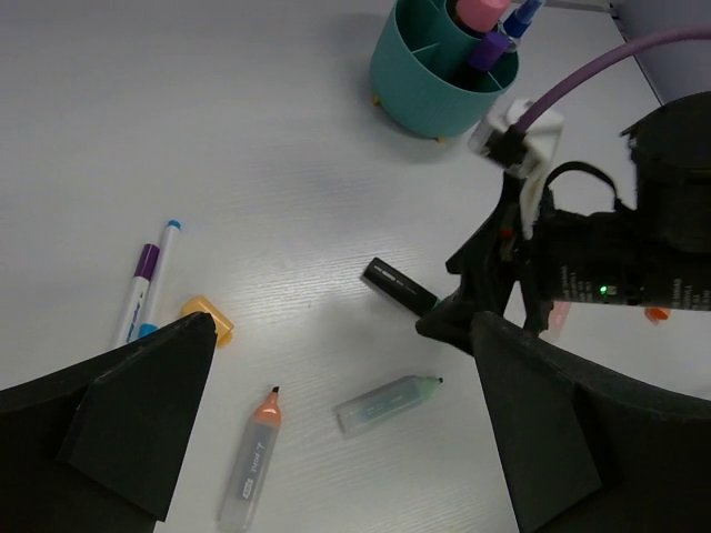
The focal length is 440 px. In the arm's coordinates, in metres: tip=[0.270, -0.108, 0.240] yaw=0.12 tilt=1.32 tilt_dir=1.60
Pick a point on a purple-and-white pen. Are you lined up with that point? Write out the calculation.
Purple-and-white pen: at (139, 291)
Spot straight below the gripper: (263, 403)
Error right in the image ≈ -0.103 m
Error up in the image ≈ 0.080 m
Image right, in the arm's axes = (cos(yaw), sin(yaw)) = (cos(0.12), sin(0.12)) = (0.993, 0.120)
Image up, in the arm's axes = (-sin(yaw), cos(yaw)) = (-0.120, 0.993)
Move = error right × image right + error up × image up = -0.103 × (0.993, 0.120) + 0.080 × (-0.120, 0.993) = (-0.112, 0.067) m
Target = tip + move = (0.270, -0.108) + (-0.112, 0.067) = (0.158, -0.041) m
Length of the move = √((-0.112)² + 0.067²) = 0.131 m
Lined up (within 0.02 m)? 0.131 ≥ 0.02, so no
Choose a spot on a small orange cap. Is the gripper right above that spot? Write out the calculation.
Small orange cap: at (224, 330)
Spot straight below the gripper: (263, 403)
Error right in the image ≈ -0.036 m
Error up in the image ≈ 0.054 m
Image right, in the arm's axes = (cos(yaw), sin(yaw)) = (cos(0.12), sin(0.12)) = (0.993, 0.120)
Image up, in the arm's axes = (-sin(yaw), cos(yaw)) = (-0.120, 0.993)
Move = error right × image right + error up × image up = -0.036 × (0.993, 0.120) + 0.054 × (-0.120, 0.993) = (-0.042, 0.049) m
Target = tip + move = (0.270, -0.108) + (-0.042, 0.049) = (0.228, -0.059) m
Length of the move = √((-0.042)² + 0.049²) = 0.065 m
Lined up (within 0.02 m)? 0.065 ≥ 0.02, so no
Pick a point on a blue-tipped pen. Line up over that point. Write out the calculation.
Blue-tipped pen: at (159, 267)
Spot straight below the gripper: (263, 403)
Error right in the image ≈ -0.092 m
Error up in the image ≈ 0.102 m
Image right, in the arm's axes = (cos(yaw), sin(yaw)) = (cos(0.12), sin(0.12)) = (0.993, 0.120)
Image up, in the arm's axes = (-sin(yaw), cos(yaw)) = (-0.120, 0.993)
Move = error right × image right + error up × image up = -0.092 × (0.993, 0.120) + 0.102 × (-0.120, 0.993) = (-0.104, 0.090) m
Target = tip + move = (0.270, -0.108) + (-0.104, 0.090) = (0.166, -0.018) m
Length of the move = √((-0.104)² + 0.090²) = 0.138 m
Lined up before moving (within 0.02 m)? 0.138 ≥ 0.02, so no
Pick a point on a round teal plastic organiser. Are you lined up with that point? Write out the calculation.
Round teal plastic organiser: at (433, 94)
Spot straight below the gripper: (263, 403)
Error right in the image ≈ 0.135 m
Error up in the image ≈ 0.294 m
Image right, in the arm's axes = (cos(yaw), sin(yaw)) = (cos(0.12), sin(0.12)) = (0.993, 0.120)
Image up, in the arm's axes = (-sin(yaw), cos(yaw)) = (-0.120, 0.993)
Move = error right × image right + error up × image up = 0.135 × (0.993, 0.120) + 0.294 × (-0.120, 0.993) = (0.099, 0.308) m
Target = tip + move = (0.270, -0.108) + (0.099, 0.308) = (0.369, 0.200) m
Length of the move = √(0.099² + 0.308²) = 0.324 m
Lined up (within 0.02 m)? 0.324 ≥ 0.02, so no
